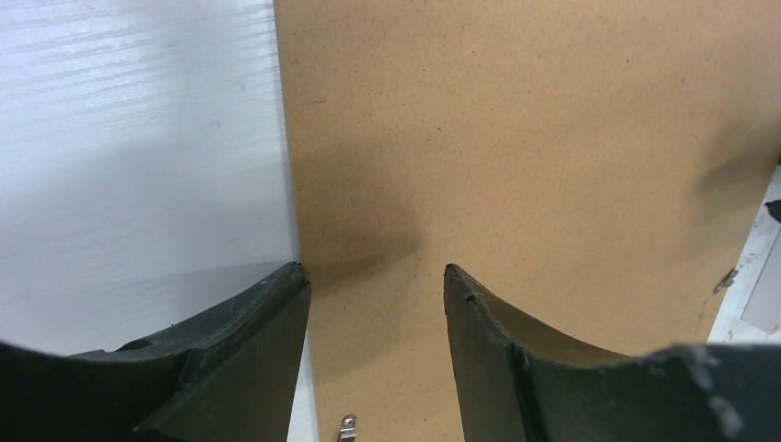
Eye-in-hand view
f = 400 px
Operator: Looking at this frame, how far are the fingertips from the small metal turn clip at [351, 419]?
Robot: 3.4 inches
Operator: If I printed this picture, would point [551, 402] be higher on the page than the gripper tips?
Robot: no
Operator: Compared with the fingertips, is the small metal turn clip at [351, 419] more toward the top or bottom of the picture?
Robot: bottom
